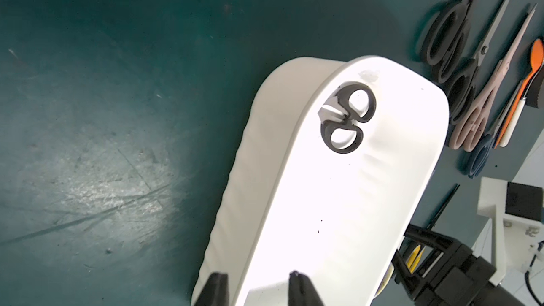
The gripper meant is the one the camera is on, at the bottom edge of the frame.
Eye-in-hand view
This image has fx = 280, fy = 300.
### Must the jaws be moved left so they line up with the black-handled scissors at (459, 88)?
no

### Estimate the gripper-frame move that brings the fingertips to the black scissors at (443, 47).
right 18.1 centimeters, up 3.0 centimeters, forward 22.4 centimeters

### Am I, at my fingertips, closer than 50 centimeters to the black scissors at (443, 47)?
yes

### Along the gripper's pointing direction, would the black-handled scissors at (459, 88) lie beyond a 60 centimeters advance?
no

